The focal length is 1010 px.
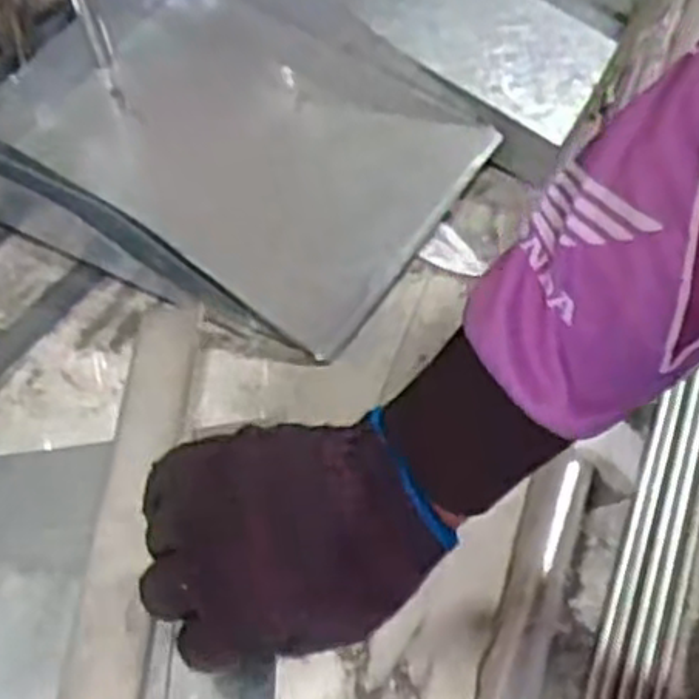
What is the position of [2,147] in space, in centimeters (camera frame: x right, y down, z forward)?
(-25.2, -14.6, 74.9)

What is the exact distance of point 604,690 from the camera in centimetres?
55.2

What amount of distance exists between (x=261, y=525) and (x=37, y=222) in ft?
1.40

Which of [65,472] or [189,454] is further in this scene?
[65,472]

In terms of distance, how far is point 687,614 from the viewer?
1.927 ft

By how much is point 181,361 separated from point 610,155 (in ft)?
0.98

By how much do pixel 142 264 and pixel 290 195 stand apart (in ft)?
0.42

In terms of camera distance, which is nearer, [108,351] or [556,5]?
[108,351]

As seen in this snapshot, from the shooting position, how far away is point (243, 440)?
436 mm

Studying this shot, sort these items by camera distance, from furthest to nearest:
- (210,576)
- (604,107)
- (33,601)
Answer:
(604,107) > (33,601) > (210,576)

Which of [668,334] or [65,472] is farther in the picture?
[65,472]

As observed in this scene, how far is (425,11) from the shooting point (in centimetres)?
94.2

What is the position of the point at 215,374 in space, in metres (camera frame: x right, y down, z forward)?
(-0.092, 0.017, 0.692)

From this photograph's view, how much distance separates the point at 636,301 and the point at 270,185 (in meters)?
0.46

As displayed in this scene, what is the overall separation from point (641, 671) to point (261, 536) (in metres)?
0.28

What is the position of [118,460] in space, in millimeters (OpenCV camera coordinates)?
(-124, 60, 539)

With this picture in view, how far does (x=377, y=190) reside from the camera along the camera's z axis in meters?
0.78

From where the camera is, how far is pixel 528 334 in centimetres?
37.8

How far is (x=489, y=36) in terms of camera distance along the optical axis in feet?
3.05

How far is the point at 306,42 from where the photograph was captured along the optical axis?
0.84 meters

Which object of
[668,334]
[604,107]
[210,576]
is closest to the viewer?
[668,334]

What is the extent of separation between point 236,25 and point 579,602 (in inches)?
22.16

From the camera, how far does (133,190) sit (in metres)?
0.76
